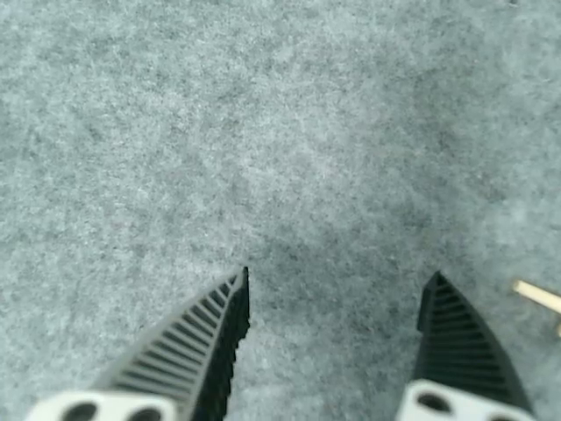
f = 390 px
**From the spot at (484,21), how far is the spot at (212,138) in inches? Leave out the unit.**
4.5

**Is the separation between the spot at (475,292) and the camera under 10 inches?**
Yes

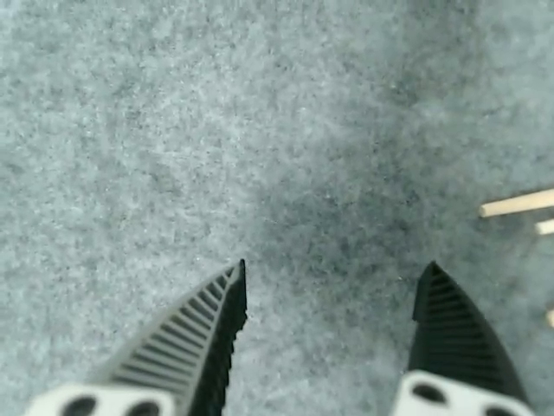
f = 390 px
**From the spot at (47,172), how far is the spot at (14,149) in inches? Leave out the unit.**
0.6

**Is the separation between the spot at (14,149) and the camera under 9 inches?**
Yes

